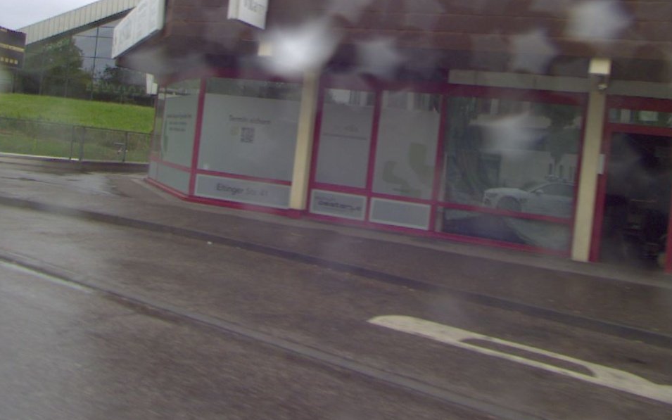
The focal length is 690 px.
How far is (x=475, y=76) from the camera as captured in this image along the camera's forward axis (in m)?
12.2

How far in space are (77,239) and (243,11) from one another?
401cm

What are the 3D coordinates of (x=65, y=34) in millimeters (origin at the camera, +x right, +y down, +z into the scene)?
(-30228, -18777, 75726)

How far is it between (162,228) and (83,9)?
237ft

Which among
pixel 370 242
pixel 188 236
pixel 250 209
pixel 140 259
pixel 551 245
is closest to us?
pixel 140 259

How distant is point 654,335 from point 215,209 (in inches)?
329

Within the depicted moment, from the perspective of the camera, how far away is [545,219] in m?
11.8

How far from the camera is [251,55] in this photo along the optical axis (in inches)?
521

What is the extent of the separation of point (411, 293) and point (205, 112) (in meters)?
7.49

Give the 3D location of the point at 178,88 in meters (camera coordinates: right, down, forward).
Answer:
(-3.88, -2.87, 16.80)

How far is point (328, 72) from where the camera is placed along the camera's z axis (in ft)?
42.9

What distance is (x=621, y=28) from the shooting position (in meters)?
9.21

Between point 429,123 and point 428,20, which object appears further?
point 429,123

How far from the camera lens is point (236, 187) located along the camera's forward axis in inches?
547

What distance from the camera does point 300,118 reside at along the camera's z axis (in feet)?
42.9

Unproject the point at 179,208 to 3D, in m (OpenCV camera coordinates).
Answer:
(-2.80, -0.03, 12.39)

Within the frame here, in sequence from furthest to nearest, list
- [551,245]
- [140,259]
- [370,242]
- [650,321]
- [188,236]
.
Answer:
[551,245] > [370,242] > [188,236] > [140,259] > [650,321]

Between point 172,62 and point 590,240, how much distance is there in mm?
9846

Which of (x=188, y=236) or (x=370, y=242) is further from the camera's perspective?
(x=370, y=242)

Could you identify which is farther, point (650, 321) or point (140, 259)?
point (140, 259)

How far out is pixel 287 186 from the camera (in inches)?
530

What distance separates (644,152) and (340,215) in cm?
951

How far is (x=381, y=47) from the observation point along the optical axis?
10.6 metres
